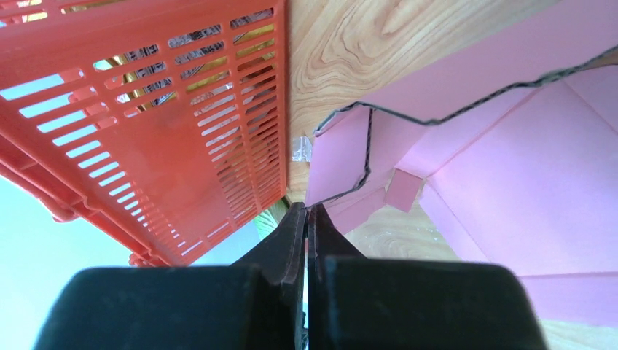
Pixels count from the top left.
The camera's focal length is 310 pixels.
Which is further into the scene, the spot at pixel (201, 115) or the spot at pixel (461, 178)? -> spot at pixel (201, 115)
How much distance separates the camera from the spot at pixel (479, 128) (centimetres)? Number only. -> 16.4
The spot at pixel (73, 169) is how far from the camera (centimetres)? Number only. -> 23.7
